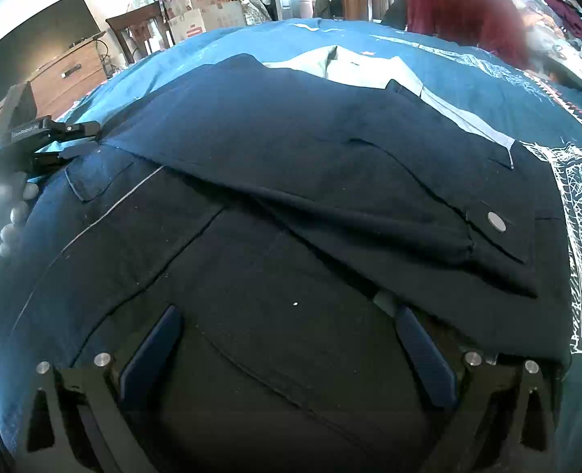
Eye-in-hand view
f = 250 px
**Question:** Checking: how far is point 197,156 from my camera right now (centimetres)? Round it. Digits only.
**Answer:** 16

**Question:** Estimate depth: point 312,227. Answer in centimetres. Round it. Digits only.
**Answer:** 13

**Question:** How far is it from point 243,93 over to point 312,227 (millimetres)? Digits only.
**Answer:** 156

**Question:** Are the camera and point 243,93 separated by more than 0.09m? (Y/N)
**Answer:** Y.

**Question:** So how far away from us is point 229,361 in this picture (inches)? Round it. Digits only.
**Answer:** 4

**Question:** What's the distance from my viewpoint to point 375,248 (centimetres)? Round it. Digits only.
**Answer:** 12

